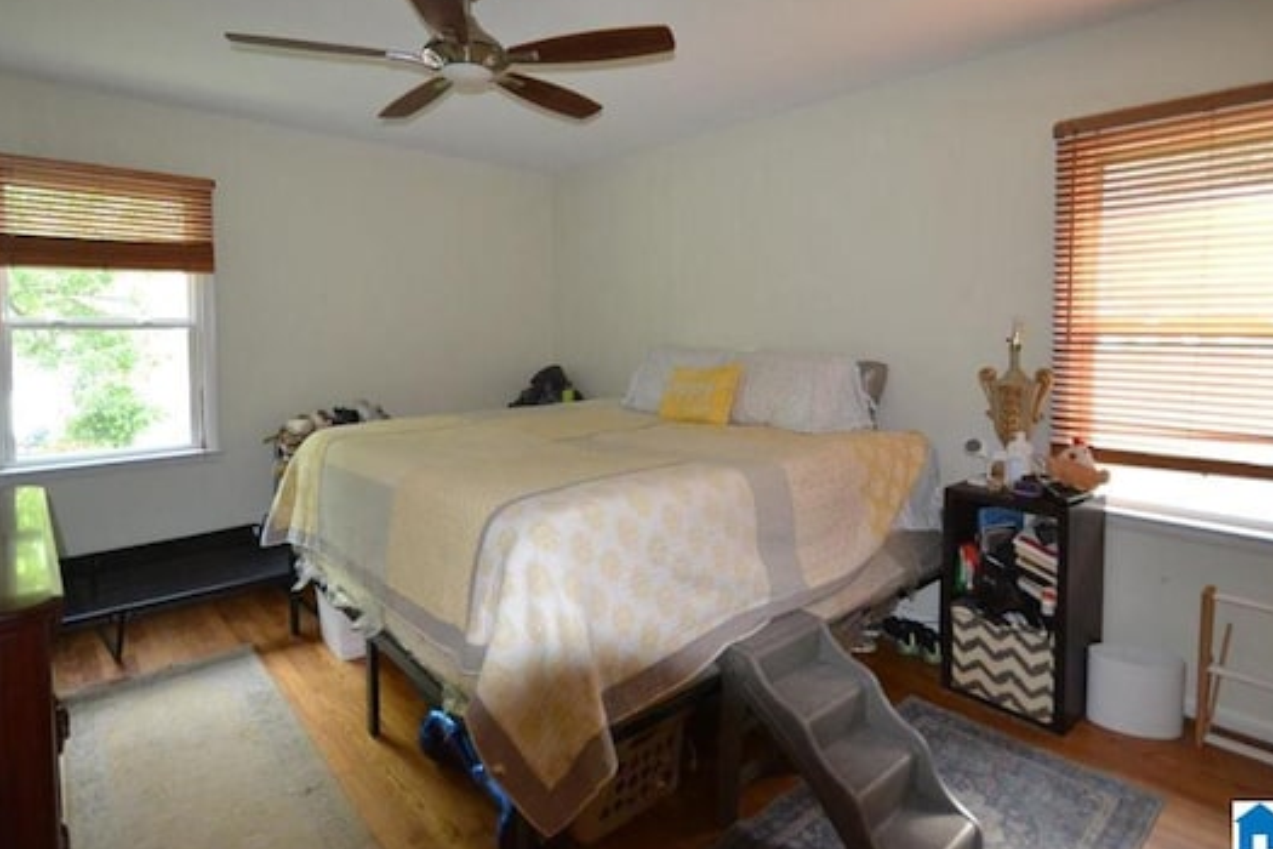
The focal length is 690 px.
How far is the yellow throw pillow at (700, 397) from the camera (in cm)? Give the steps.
Endpoints: (662, 393), (738, 393)
True size ≈ 35.1 cm
Size in pixels = 738 - 662 = 76 px
Depth = focal length · true size / size in pixels = 690 · 35.1 / 76 = 318.7 cm
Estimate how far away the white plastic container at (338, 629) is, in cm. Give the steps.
Endpoints: (316, 595), (365, 653)
True size ≈ 31.2 cm
Size in pixels = √((365 - 316)² + (653 - 595)²) = 76 px
Depth = focal length · true size / size in pixels = 690 · 31.2 / 76 = 283.3 cm
